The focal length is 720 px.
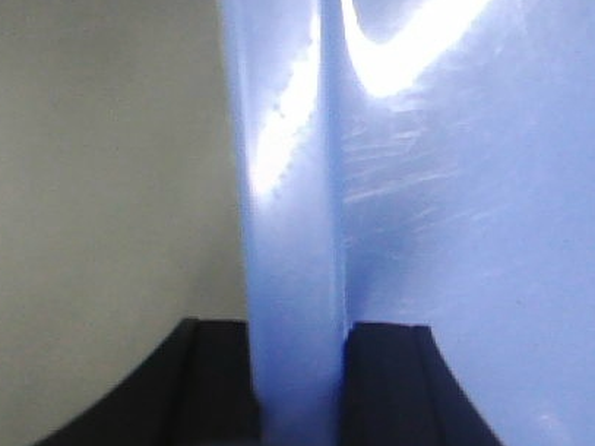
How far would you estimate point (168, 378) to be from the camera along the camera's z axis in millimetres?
89

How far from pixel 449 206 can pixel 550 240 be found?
2.3cm

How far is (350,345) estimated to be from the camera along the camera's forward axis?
0.333 feet

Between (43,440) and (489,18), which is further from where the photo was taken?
(489,18)

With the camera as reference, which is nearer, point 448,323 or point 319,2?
point 319,2

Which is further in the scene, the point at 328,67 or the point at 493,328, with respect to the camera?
the point at 493,328

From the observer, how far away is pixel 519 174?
151mm

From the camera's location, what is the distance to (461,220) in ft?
0.508

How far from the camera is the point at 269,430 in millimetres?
94

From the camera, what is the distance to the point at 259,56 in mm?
85

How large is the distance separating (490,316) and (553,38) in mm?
62

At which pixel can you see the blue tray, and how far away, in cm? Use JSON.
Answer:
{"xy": [541, 190], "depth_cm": 15.2}

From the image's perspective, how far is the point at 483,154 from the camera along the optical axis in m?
0.149

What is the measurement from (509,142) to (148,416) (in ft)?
0.323

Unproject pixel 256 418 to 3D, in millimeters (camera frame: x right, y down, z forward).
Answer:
(-5, 24, 90)

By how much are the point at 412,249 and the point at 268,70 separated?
0.268 feet

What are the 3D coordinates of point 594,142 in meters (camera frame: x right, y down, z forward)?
(0.060, -0.016, 0.149)

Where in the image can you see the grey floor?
(13, 119)

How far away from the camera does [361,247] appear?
0.524 feet
